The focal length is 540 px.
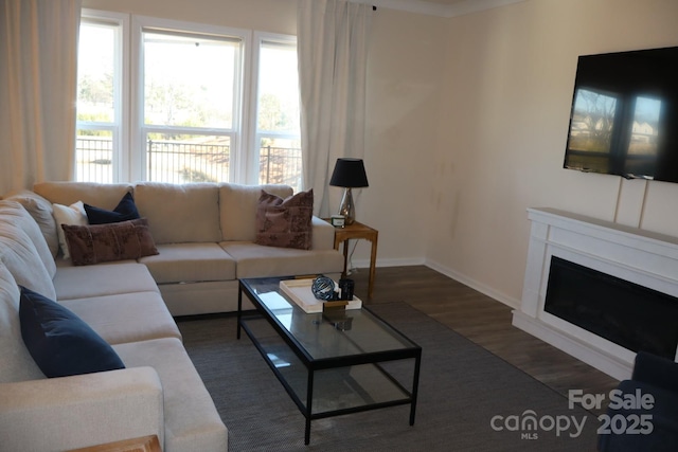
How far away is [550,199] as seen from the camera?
4316mm

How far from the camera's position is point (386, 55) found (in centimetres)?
533

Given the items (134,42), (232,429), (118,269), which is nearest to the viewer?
(232,429)

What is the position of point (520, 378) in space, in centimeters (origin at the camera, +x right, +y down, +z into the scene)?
(112, 94, 335)

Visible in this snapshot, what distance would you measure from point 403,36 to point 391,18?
0.69 feet

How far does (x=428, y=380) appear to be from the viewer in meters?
3.26

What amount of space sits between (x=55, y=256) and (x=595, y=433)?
342 centimetres

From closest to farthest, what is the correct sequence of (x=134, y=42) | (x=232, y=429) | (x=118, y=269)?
(x=232, y=429) < (x=118, y=269) < (x=134, y=42)

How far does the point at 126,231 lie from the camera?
12.3 feet

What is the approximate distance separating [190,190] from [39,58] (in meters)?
1.46

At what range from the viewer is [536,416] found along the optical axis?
293 centimetres

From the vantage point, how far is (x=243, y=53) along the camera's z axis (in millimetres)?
4801

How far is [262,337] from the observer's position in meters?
3.68

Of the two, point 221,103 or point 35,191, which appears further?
point 221,103

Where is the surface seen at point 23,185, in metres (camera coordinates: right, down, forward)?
(-2.44, -0.31, 4.21)

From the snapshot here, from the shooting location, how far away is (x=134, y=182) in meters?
4.45

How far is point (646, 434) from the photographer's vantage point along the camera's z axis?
2062 millimetres

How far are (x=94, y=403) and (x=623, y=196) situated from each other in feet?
11.3

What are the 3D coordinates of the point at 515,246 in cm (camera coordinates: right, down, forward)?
(153, 17, 470)

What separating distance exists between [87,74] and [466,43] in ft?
11.3

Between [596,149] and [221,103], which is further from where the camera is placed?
[221,103]

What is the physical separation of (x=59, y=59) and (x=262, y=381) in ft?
9.68

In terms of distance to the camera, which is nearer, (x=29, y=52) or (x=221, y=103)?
(x=29, y=52)
